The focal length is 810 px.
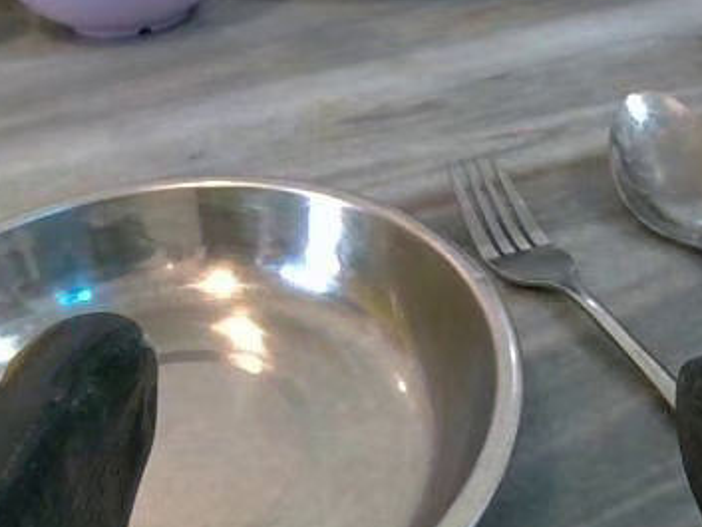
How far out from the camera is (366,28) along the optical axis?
434 mm

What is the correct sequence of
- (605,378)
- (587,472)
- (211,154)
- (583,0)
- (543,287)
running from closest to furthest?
(587,472) < (605,378) < (543,287) < (211,154) < (583,0)

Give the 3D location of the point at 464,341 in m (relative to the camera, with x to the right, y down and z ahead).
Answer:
(0.026, 0.018, 0.186)

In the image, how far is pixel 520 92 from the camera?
14.15 inches

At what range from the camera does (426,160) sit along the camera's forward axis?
1.019 ft

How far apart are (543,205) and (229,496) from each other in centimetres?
15.3

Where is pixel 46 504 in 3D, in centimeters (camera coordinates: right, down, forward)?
(-2.6, 2.0, 6.7)

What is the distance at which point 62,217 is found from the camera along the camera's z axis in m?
0.225

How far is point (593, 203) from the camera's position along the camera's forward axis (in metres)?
0.278

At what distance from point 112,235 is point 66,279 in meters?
0.018

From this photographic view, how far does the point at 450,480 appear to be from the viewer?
0.166m

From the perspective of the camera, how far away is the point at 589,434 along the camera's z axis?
0.193 meters

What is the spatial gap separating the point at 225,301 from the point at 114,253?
0.113 ft

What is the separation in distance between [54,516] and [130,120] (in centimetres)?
30.8

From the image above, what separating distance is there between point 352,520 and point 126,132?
230 millimetres

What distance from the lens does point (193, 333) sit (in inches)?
8.72

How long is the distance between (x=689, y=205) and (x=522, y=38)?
0.582ft

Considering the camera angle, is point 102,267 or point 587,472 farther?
point 102,267

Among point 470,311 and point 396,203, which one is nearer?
point 470,311

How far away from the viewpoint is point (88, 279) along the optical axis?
22.7 cm

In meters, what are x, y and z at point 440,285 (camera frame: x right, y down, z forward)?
(0.022, 0.006, 0.198)

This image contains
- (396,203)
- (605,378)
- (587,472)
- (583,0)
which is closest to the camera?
(587,472)

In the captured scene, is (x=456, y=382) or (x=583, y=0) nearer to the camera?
(x=456, y=382)
